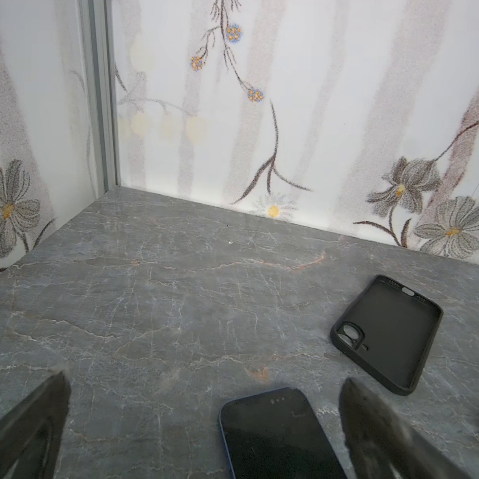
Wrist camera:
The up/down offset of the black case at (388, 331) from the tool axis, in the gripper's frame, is 12 cm down.
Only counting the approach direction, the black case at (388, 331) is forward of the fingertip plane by 15 cm.
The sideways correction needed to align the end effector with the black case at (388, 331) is 19 cm to the right.
